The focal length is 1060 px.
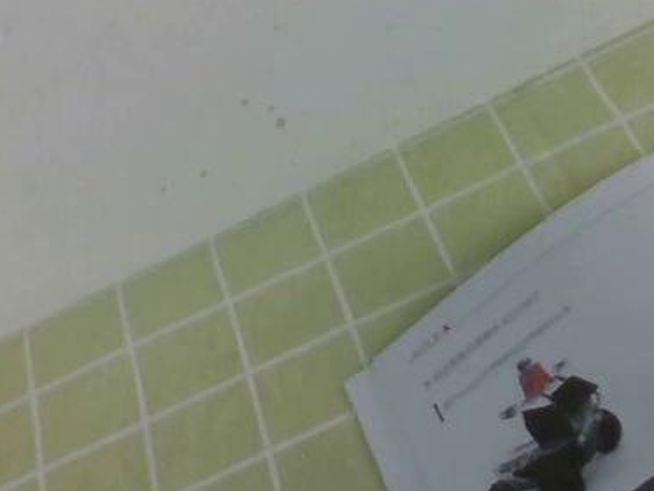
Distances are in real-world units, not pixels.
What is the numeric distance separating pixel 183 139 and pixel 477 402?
17.6cm

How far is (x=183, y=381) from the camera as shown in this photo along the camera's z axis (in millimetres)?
490

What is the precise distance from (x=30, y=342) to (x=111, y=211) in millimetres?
85

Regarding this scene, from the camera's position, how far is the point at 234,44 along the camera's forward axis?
45.2 cm

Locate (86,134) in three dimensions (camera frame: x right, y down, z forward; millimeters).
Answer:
(-104, -49, 464)

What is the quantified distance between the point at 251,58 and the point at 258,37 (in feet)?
0.036

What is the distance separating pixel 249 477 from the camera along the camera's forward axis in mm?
447

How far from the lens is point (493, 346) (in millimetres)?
447

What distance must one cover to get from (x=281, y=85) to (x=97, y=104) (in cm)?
8.1

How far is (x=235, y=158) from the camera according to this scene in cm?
49.9

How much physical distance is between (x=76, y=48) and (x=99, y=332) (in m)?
0.154

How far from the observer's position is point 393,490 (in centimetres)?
42.2

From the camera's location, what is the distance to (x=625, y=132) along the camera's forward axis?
494 millimetres

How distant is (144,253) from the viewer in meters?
0.526

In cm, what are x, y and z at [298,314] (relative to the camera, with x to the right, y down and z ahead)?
(-1.3, 3.2, 49.2)

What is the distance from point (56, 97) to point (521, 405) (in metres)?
0.229

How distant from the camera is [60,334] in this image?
533 millimetres

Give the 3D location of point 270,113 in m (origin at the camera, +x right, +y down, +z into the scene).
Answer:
(-0.026, -0.061, 0.485)
